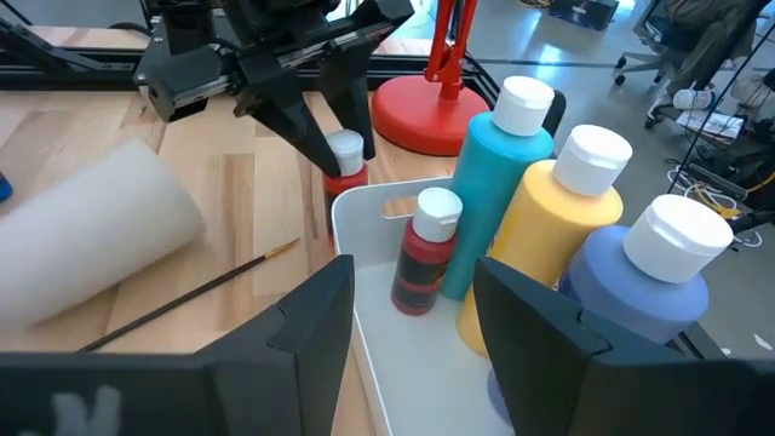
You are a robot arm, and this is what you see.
Input: An arrow in the image starts at the teal paint bottle at (x=506, y=143) and ends at the white cap at (x=679, y=235). Ignoring vertical movement, which way does it point, right or left?
Options: left | right
Output: right
Input: Tap the white cap at (x=679, y=235) on its side nearest the teal paint bottle at (x=506, y=143). Does it scoot right or left as the camera sees it?
Options: left | right
Output: right
